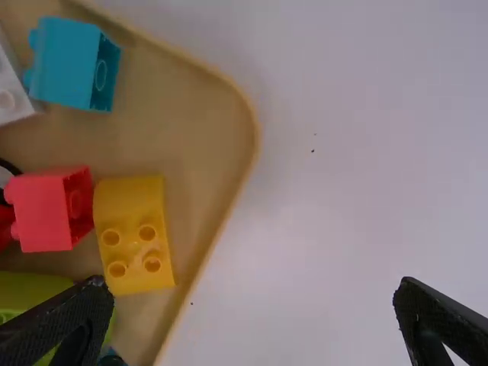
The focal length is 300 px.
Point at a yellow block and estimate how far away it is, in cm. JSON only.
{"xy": [133, 237], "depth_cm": 14.0}
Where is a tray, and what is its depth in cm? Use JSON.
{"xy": [199, 123], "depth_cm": 15.4}
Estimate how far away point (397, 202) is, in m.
0.183
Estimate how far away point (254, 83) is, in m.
0.155
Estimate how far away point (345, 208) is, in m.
0.178
